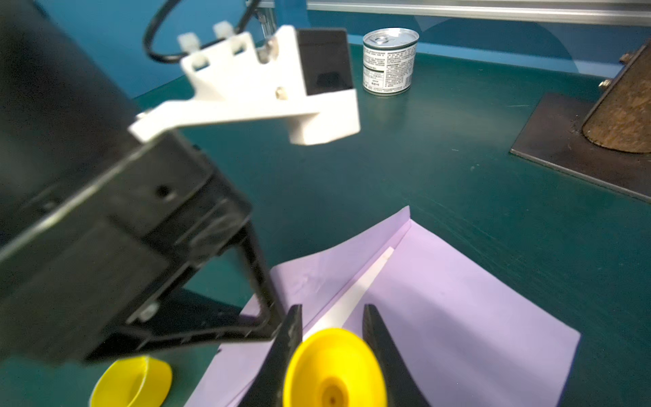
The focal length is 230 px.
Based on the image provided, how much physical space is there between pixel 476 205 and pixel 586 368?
113 millimetres

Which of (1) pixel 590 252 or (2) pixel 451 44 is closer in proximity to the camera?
(1) pixel 590 252

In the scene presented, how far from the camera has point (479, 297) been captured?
0.155 metres

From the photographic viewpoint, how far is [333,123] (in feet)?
0.358

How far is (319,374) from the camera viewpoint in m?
0.065

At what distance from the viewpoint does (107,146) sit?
6.2 cm

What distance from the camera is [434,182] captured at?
22.9cm

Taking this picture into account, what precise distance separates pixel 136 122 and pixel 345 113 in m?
0.081

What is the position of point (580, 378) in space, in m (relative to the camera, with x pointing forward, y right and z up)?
(0.125, 0.139, -0.096)

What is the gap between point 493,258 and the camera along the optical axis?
0.173m

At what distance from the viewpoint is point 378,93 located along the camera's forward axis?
35.7 cm

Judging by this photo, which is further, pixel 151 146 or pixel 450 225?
pixel 450 225

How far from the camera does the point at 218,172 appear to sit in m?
0.072

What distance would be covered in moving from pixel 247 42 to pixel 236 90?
0.065 feet

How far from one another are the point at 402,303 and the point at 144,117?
0.168 metres

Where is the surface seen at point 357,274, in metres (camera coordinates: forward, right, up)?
(0.174, 0.024, -0.059)

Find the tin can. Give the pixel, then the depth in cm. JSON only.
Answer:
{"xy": [389, 63], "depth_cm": 32.2}

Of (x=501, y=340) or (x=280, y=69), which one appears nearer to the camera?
(x=280, y=69)
